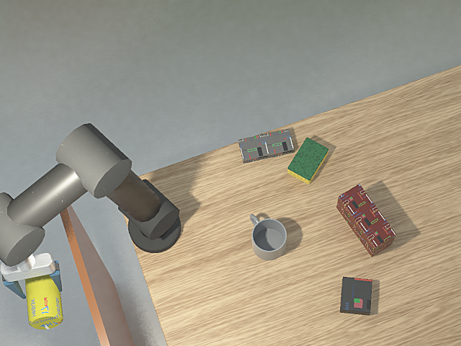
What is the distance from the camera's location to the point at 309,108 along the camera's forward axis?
11.829 ft

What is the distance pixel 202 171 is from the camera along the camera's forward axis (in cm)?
259.0

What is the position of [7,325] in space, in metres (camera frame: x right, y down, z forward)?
(-0.762, 0.521, 3.349)

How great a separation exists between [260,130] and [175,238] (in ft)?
3.807

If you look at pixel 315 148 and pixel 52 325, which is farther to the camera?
pixel 315 148

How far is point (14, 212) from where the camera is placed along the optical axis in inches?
76.17

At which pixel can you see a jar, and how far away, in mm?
(43, 303), 2191 mm

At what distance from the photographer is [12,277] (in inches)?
83.15

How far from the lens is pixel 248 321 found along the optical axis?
244.2 centimetres

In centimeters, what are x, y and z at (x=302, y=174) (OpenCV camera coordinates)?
(18.6, 0.5, 253.8)

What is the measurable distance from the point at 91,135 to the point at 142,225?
486 mm

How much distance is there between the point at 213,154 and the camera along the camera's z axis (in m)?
2.606

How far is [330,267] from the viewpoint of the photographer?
248.5 cm

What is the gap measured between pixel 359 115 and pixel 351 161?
13.4 centimetres

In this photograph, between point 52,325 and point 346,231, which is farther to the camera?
point 346,231

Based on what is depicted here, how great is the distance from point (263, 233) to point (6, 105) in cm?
151.1

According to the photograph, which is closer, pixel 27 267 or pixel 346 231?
pixel 27 267

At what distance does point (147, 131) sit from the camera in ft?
11.787
